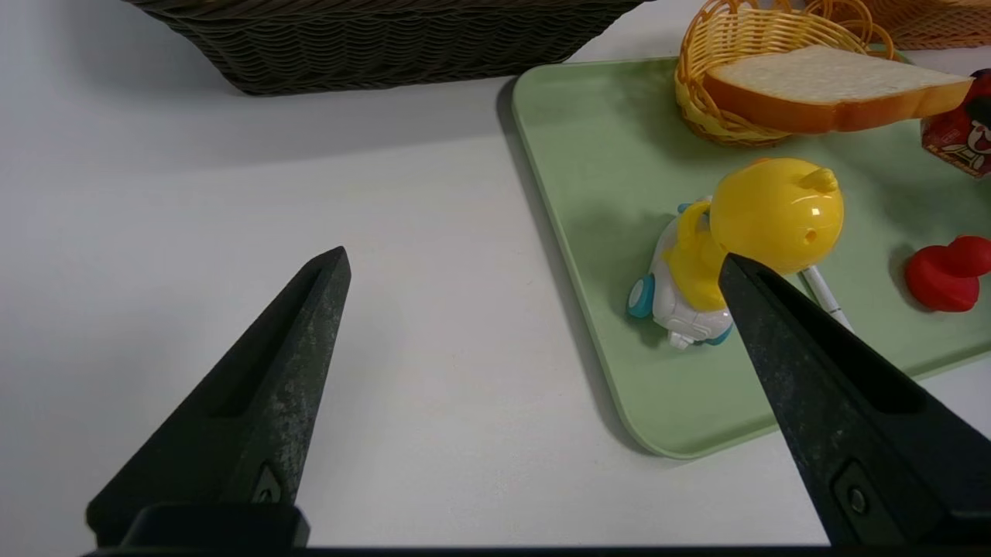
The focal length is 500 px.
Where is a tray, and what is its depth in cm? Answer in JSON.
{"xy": [621, 161], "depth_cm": 34.3}
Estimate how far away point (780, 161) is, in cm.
21.5
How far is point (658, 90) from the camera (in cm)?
37.7
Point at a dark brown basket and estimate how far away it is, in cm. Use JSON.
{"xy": [283, 45], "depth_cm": 25.9}
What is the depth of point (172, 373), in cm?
24.2
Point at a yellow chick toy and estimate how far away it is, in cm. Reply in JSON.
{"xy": [776, 206], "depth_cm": 20.7}
